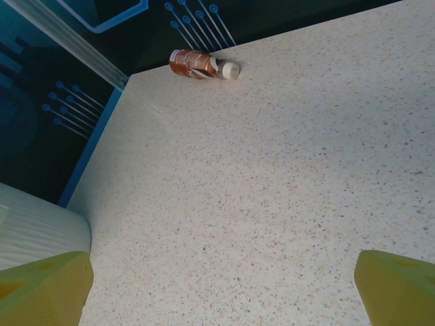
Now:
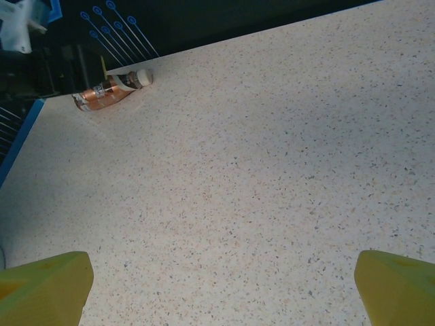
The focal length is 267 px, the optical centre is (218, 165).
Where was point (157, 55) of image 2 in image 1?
[234, 43]
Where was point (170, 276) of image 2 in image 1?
[252, 264]
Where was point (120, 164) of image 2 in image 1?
[198, 151]
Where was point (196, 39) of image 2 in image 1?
[277, 26]
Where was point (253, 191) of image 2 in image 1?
[345, 184]
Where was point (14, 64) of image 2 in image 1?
moved
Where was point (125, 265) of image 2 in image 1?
[204, 249]
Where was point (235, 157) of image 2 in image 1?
[323, 148]
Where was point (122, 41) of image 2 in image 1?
[201, 30]
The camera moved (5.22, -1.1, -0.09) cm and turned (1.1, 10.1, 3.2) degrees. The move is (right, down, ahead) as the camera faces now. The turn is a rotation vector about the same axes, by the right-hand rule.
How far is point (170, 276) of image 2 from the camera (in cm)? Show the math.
Match in image 1: (252, 264)
Lens distortion: small
Without the rotation = (252, 264) rotated by (-1.1, -10.1, -3.2) degrees = (210, 268)
Disparity in x = 210 - 170 = 40 px
Pixels from centre = 210 - 218 = -8 px
Depth = (focal length * move right - pixels from centre * move ahead) / disparity = (267 * 5.22 - (-8) * (-0.09)) / 40 = (1393.74 - 0.72) / 40 = 1393.02 / 40 = 34.8 cm
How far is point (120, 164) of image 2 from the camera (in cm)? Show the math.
Match in image 1: (198, 151)
Lens distortion: small
Without the rotation = (198, 151) rotated by (-1.1, -10.1, -3.2) degrees = (149, 158)
Disparity in x = 149 - 120 = 29 px
Pixels from centre = 149 - 218 = -69 px
Depth = (focal length * move right - pixels from centre * move ahead) / disparity = (267 * 5.22 - (-69) * (-0.09)) / 29 = (1393.74 - 6.21) / 29 = 1387.53 / 29 = 47.8 cm
